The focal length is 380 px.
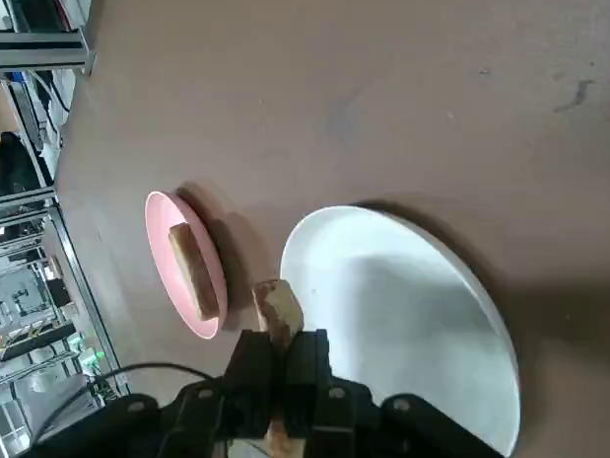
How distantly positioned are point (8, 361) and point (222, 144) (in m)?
4.57

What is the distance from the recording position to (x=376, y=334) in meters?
0.26

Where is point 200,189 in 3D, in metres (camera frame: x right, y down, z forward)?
(-0.117, -0.045, 0.429)

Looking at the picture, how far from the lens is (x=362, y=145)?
0.23 meters

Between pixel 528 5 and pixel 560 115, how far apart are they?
0.142 feet

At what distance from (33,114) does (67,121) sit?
1.741ft

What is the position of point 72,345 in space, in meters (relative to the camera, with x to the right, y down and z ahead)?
(-2.330, 1.172, 3.806)

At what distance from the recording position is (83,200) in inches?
43.12

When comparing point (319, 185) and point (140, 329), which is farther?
point (140, 329)

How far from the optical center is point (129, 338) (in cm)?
122.9

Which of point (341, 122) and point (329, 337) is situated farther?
point (329, 337)

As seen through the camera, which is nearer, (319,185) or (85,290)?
(319,185)

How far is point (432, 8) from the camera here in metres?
0.17

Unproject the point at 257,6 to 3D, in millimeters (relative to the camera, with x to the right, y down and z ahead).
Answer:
(-32, -153, 261)

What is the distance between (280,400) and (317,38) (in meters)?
0.20

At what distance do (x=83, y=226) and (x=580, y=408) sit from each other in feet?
4.53

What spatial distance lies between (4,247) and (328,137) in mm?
4970

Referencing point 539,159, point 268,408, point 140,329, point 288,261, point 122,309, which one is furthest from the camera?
point 122,309

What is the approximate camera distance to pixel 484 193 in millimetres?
177

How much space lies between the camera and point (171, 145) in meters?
0.45

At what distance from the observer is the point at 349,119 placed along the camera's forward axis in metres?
0.23

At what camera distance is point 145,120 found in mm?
501

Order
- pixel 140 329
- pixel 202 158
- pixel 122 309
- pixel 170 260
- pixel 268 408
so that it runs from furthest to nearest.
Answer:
pixel 122 309
pixel 140 329
pixel 170 260
pixel 202 158
pixel 268 408
